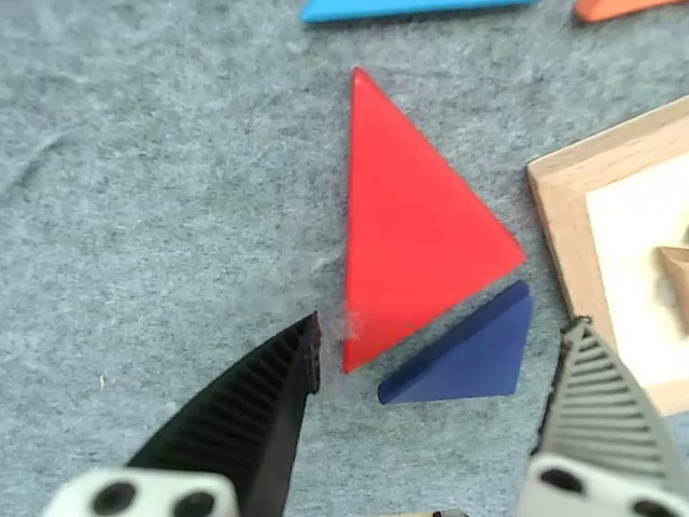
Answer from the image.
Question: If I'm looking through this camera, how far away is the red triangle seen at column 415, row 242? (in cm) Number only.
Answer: 12.8

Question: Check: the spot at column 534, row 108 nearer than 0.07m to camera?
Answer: no

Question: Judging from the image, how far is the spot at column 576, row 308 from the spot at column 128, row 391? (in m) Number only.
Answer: 0.154

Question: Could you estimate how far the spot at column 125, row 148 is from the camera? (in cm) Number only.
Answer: 11.9

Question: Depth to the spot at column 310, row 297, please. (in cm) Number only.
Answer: 15.1

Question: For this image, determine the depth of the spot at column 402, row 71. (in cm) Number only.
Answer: 10.9

